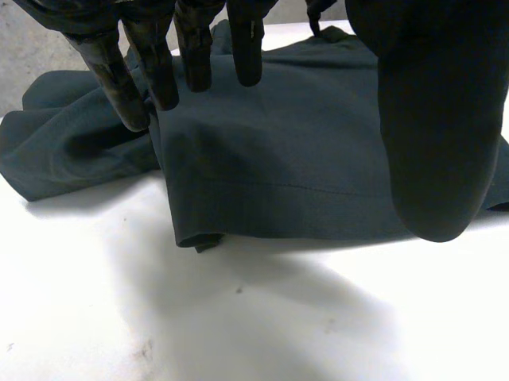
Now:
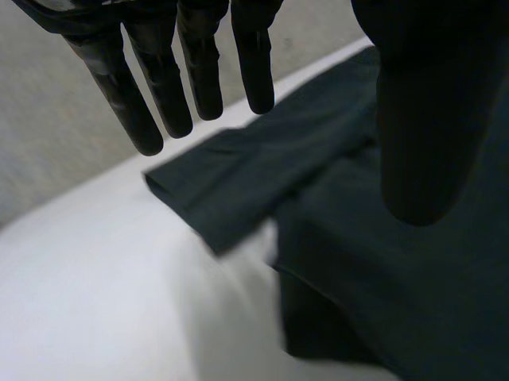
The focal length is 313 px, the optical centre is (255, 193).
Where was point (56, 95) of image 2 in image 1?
out of view
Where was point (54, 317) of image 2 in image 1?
out of view
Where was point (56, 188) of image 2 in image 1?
out of view
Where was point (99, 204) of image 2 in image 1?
out of view
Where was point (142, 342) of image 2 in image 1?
out of view
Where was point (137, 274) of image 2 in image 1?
out of view
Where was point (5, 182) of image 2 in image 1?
out of view
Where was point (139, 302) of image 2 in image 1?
out of view
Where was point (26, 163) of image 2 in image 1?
out of view
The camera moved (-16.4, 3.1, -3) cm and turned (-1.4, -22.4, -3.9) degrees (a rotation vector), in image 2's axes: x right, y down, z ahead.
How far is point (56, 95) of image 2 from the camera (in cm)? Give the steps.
Same point in image 1: out of view, so can't triangulate
Estimated depth ≈ 61.2 cm
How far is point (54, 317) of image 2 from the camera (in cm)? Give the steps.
Same point in image 1: out of view, so can't triangulate
Estimated depth ≈ 31.4 cm
